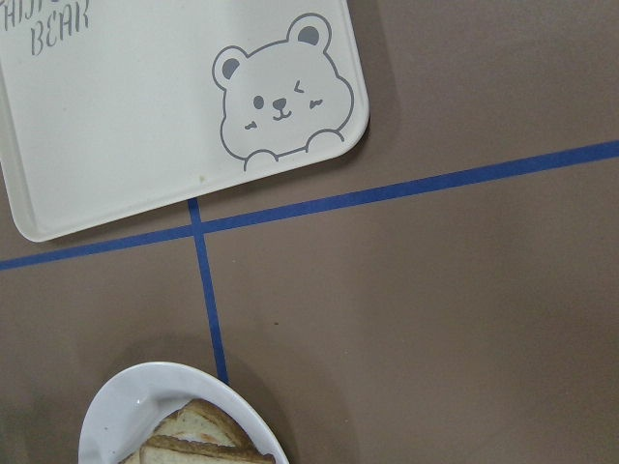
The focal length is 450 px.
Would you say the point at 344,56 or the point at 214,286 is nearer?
the point at 344,56

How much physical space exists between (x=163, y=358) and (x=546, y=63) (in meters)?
0.383

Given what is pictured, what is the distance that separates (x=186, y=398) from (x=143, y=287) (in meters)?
0.107

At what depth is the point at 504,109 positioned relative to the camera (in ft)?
0.963

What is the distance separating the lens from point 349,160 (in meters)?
0.333

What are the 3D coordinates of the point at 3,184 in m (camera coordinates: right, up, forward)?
(-0.323, 0.049, 0.469)

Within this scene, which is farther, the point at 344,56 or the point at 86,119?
the point at 86,119

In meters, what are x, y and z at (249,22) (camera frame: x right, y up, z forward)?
(-0.049, 0.164, 0.352)

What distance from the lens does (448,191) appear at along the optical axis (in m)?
0.310

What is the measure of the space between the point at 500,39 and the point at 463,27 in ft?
0.083

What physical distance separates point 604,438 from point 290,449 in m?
0.227

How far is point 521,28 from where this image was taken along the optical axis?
286 mm

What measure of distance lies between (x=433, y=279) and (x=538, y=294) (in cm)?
6.7

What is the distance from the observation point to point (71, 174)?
1.412ft

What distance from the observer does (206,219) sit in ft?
1.251

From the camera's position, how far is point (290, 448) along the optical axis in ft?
1.214

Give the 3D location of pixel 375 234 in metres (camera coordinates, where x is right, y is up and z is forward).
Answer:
(0.048, -0.003, 0.330)

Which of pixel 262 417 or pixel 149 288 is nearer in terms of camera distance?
pixel 262 417

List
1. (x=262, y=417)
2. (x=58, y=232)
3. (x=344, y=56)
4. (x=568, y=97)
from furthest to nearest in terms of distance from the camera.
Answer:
(x=58, y=232) > (x=262, y=417) > (x=344, y=56) > (x=568, y=97)

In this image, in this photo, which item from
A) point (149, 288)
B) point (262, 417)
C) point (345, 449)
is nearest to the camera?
point (345, 449)

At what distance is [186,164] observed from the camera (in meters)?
0.382

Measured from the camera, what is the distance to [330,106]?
0.333m

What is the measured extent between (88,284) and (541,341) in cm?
39.4
